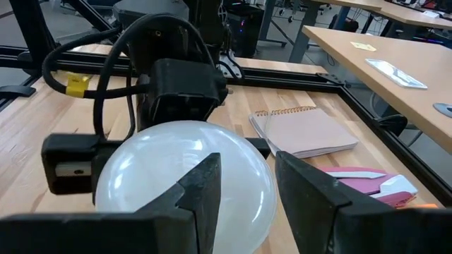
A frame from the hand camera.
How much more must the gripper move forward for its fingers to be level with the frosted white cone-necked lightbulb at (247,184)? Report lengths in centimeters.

1.6 centimeters along the approach axis.

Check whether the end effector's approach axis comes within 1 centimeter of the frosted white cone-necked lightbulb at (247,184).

No

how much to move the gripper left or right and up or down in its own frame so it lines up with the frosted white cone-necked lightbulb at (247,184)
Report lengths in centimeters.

It's 0.1 centimeters to the right and 2.2 centimeters down in the gripper's frame.

